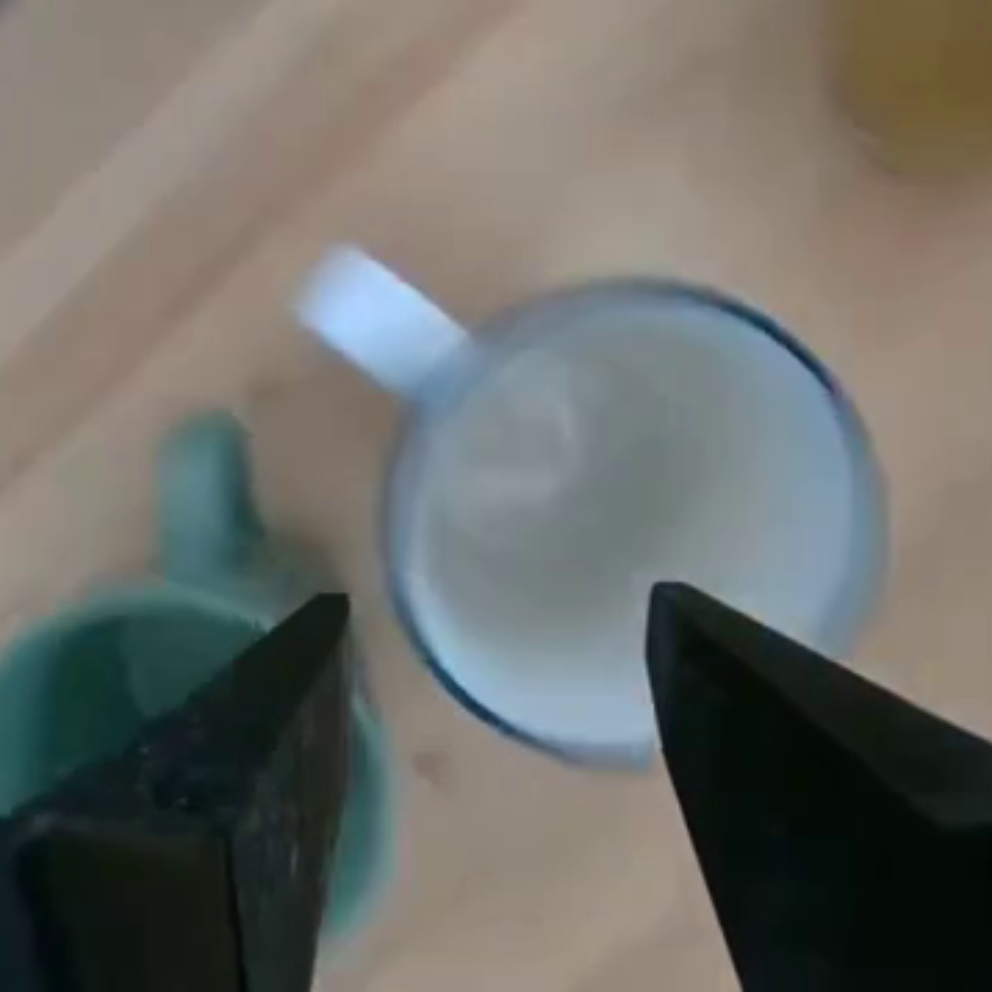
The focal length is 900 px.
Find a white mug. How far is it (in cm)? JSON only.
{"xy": [635, 450], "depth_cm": 16.9}
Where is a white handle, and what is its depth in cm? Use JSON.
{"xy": [369, 314], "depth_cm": 26.1}
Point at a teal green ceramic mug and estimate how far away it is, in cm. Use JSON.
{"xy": [117, 658], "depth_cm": 25.5}
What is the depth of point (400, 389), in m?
0.264
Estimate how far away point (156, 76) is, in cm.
25.2
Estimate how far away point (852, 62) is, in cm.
25.0
